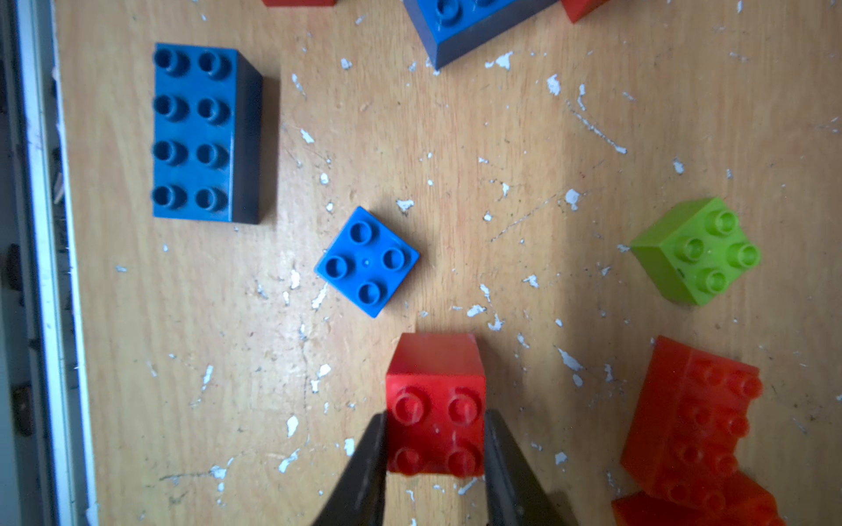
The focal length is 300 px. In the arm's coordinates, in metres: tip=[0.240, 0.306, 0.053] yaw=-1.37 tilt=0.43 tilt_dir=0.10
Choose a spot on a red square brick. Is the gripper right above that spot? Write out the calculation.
Red square brick: at (436, 401)
Spot straight below the gripper: (428, 429)
Offset right in the picture ≈ 0.002 m
Offset up in the picture ≈ 0.011 m
Picture right, in the arm's axes = (cos(yaw), sin(yaw)) = (cos(-1.37), sin(-1.37)) = (0.199, -0.980)
Picture up, in the arm's axes = (-sin(yaw), cos(yaw)) = (0.980, 0.199)
Move = offset right × picture right + offset up × picture up = 0.002 × (0.199, -0.980) + 0.011 × (0.980, 0.199) = (0.011, 0.000) m
New position = tip + move = (0.240, 0.306) + (0.011, 0.000) = (0.251, 0.306) m
Distance to move = √(0.011² + 0.000²) = 0.011 m
Lined up (within 0.02 m)? 0.011 < 0.02, so yes
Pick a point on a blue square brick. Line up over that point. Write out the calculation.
Blue square brick: at (366, 261)
Spot straight below the gripper: (428, 429)
Offset right in the picture ≈ -0.024 m
Offset up in the picture ≈ 0.050 m
Picture right, in the arm's axes = (cos(yaw), sin(yaw)) = (cos(-1.37), sin(-1.37)) = (0.199, -0.980)
Picture up, in the arm's axes = (-sin(yaw), cos(yaw)) = (0.980, 0.199)
Move = offset right × picture right + offset up × picture up = -0.024 × (0.199, -0.980) + 0.050 × (0.980, 0.199) = (0.044, 0.033) m
New position = tip + move = (0.240, 0.306) + (0.044, 0.033) = (0.284, 0.339) m
Distance to move = √(0.044² + 0.033²) = 0.055 m
Lined up before moving (within 0.02 m)? 0.055 ≥ 0.02, so no
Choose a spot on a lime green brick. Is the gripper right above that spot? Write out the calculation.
Lime green brick: at (696, 250)
Spot straight below the gripper: (428, 429)
Offset right in the picture ≈ 0.110 m
Offset up in the picture ≈ 0.055 m
Picture right, in the arm's axes = (cos(yaw), sin(yaw)) = (cos(-1.37), sin(-1.37)) = (0.199, -0.980)
Picture up, in the arm's axes = (-sin(yaw), cos(yaw)) = (0.980, 0.199)
Move = offset right × picture right + offset up × picture up = 0.110 × (0.199, -0.980) + 0.055 × (0.980, 0.199) = (0.076, -0.097) m
New position = tip + move = (0.240, 0.306) + (0.076, -0.097) = (0.316, 0.209) m
Distance to move = √(0.076² + (-0.097)²) = 0.123 m
Lined up (within 0.02 m)? 0.123 ≥ 0.02, so no
